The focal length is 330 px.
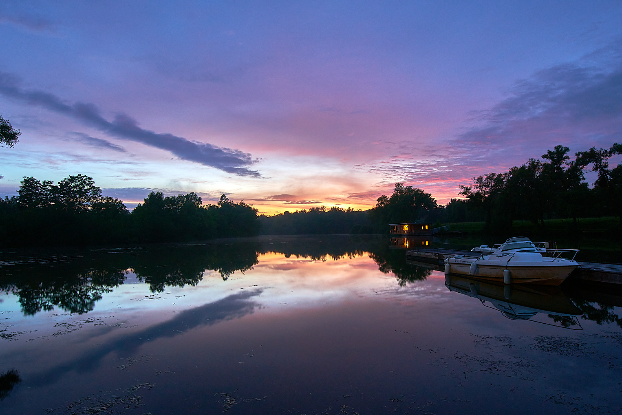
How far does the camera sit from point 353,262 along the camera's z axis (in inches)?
922

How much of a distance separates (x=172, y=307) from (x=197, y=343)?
385cm

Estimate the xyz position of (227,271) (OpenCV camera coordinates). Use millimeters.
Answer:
(-4896, 3776, 19081)

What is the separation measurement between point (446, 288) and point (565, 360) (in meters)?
7.73

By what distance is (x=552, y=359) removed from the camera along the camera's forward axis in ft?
19.6

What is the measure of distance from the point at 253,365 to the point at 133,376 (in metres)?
2.00

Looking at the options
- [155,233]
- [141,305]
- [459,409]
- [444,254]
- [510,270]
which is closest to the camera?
[459,409]

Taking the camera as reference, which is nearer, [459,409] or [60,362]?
[459,409]

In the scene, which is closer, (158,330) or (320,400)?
(320,400)

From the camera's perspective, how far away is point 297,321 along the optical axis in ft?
28.7

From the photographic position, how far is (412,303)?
10578mm

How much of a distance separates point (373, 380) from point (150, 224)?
6408cm

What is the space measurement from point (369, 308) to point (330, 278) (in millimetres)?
6317

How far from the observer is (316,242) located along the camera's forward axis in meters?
56.1

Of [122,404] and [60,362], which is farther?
[60,362]

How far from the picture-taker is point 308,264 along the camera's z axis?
2286cm

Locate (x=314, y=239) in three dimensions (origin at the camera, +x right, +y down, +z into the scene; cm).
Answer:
(85, 721, 7374)

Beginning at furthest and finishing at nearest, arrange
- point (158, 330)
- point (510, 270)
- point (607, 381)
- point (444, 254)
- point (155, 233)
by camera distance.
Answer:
point (155, 233) → point (444, 254) → point (510, 270) → point (158, 330) → point (607, 381)

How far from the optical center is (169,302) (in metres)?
11.0

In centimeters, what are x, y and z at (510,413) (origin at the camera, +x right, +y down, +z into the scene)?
(260, 268, 425)

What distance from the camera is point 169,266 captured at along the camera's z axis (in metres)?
21.7

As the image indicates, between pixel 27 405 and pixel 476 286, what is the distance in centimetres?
1445

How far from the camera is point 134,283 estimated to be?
15241 millimetres
